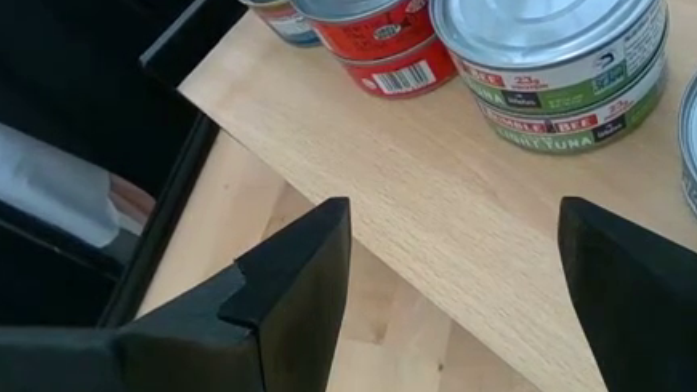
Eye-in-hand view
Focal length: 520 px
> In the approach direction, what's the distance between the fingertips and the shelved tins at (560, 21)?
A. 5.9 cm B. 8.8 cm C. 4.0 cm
B. 8.8 cm
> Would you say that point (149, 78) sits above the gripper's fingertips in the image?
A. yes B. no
A. yes
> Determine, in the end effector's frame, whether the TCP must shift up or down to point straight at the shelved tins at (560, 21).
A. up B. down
A. up
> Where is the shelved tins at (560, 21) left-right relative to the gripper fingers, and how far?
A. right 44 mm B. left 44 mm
A. right 44 mm
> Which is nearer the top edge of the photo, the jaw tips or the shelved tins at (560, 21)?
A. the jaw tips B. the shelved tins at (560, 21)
B. the shelved tins at (560, 21)
